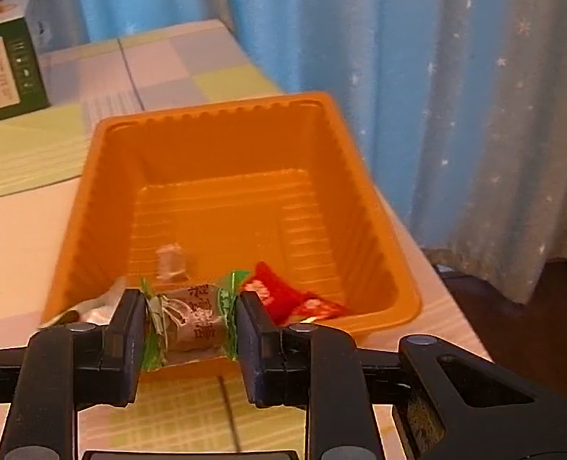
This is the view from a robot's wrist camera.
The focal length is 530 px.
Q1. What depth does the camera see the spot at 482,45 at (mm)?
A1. 985 millimeters.

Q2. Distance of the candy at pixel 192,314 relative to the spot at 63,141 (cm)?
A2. 50 centimeters.

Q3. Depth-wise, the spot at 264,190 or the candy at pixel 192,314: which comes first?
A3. The candy at pixel 192,314.

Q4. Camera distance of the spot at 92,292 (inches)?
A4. 14 inches.

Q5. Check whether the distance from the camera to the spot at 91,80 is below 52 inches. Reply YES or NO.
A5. YES.

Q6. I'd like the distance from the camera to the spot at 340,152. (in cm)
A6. 41 centimeters.

